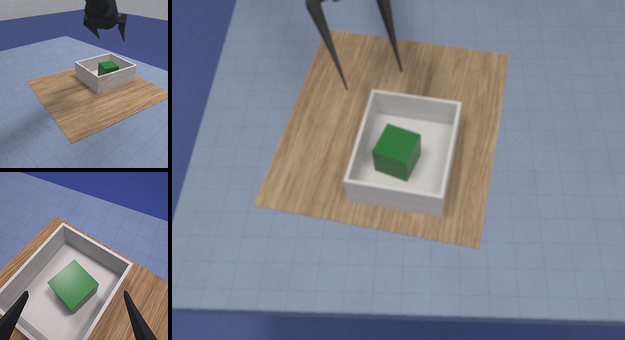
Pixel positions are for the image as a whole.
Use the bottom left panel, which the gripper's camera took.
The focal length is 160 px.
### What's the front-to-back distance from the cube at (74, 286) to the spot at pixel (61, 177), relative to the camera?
118.1cm

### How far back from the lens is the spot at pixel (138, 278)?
29.8cm

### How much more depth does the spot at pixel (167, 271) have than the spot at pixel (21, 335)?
4.7cm

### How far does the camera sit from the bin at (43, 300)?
27.9cm

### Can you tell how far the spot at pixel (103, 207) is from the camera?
38.0cm

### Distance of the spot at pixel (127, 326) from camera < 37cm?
yes

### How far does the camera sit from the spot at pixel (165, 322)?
26.4cm

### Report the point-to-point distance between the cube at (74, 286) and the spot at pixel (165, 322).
17.0cm

